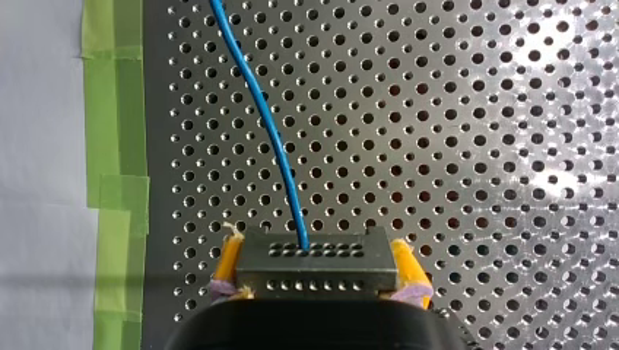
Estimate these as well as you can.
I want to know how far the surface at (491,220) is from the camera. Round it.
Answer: Its depth is about 13 in.
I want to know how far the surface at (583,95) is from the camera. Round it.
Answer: Its depth is about 13 in.
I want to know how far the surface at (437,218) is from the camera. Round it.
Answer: Its depth is about 13 in.
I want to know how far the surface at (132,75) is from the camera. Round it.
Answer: Its depth is about 14 in.
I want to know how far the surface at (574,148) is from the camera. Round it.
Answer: Its depth is about 12 in.
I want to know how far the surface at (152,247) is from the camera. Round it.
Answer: Its depth is about 14 in.
